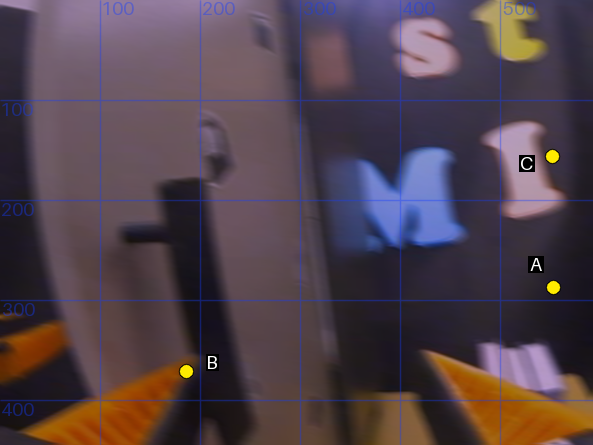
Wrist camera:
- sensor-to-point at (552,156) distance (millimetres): 796
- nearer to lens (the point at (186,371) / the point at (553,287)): point at (186,371)
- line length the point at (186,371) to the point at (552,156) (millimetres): 920
